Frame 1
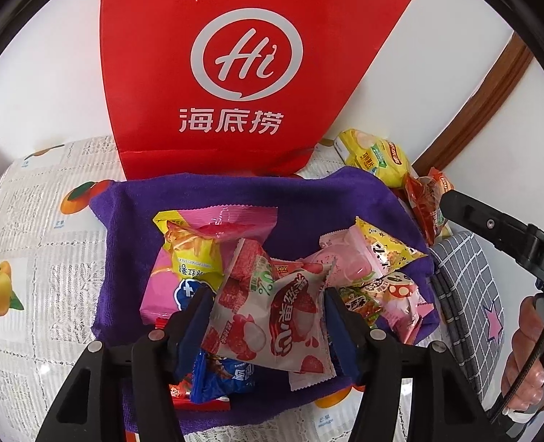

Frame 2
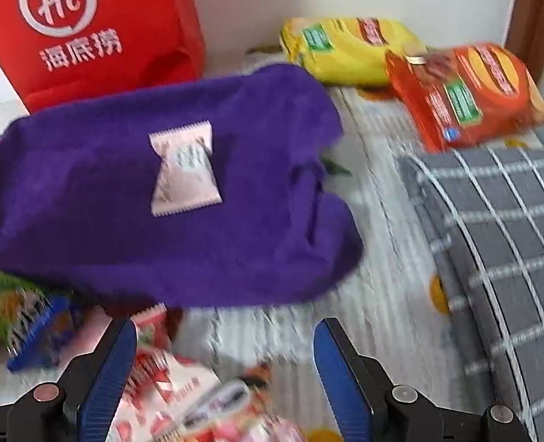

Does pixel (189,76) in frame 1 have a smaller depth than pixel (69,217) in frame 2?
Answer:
yep
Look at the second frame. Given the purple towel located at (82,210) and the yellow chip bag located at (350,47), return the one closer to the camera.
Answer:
the purple towel
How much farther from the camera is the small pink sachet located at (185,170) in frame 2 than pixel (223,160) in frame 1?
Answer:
1.5 in
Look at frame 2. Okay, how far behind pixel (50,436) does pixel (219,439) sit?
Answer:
2.8 in
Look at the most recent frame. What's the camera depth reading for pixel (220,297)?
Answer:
8.1 in
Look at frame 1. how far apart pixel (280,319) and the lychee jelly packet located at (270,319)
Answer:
0.2 in
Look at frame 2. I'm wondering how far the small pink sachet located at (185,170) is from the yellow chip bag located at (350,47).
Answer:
8.9 in
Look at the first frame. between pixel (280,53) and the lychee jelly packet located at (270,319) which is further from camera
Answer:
pixel (280,53)
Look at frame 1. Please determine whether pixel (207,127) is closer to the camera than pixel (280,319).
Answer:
nope
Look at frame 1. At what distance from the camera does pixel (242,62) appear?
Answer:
5.3 in
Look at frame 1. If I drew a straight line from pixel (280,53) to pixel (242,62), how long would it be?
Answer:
1.2 in
